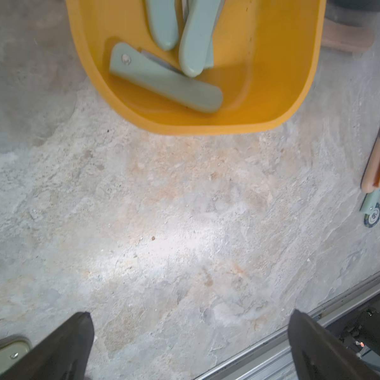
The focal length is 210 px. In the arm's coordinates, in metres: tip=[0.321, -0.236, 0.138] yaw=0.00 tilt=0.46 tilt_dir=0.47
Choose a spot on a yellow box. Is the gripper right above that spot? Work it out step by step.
Yellow box: at (274, 125)
Where the gripper would land: (140, 221)
Gap right in the picture ≈ 0.091 m
Gap up in the picture ≈ 0.081 m
Picture right, in the arm's axes = (cos(yaw), sin(yaw)) = (cos(0.00), sin(0.00)) = (1.000, 0.000)
Picture up, in the arm's axes = (-sin(yaw), cos(yaw)) = (0.000, 1.000)
Move = gap right × picture right + gap up × picture up = 0.091 × (1.000, 0.000) + 0.081 × (0.000, 1.000) = (0.091, 0.081) m
Goal = tip + move = (0.321, -0.236) + (0.091, 0.081) = (0.412, -0.155) m
Distance to move = √(0.091² + 0.081²) = 0.122 m
Lined up (within 0.02 m)? 0.122 ≥ 0.02, so no
